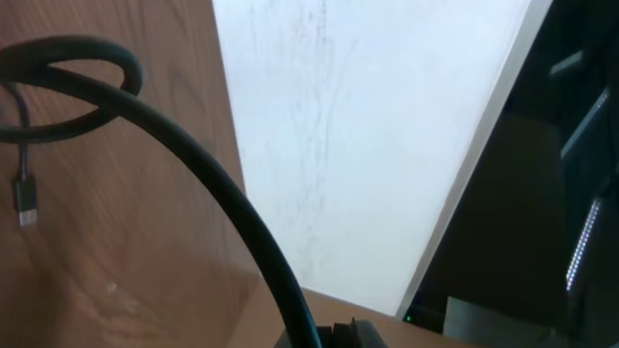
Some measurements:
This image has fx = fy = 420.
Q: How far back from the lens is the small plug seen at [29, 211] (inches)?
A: ~13.8 inches
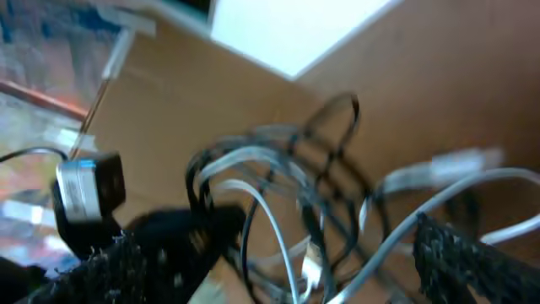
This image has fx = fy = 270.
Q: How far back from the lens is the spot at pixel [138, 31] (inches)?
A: ~38.1 inches
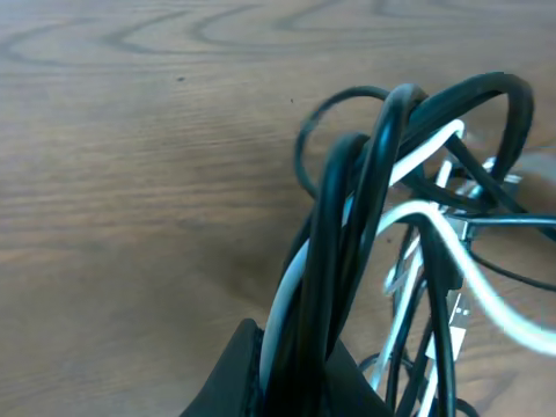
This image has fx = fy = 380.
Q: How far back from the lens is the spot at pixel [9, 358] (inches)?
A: ~10.5 inches
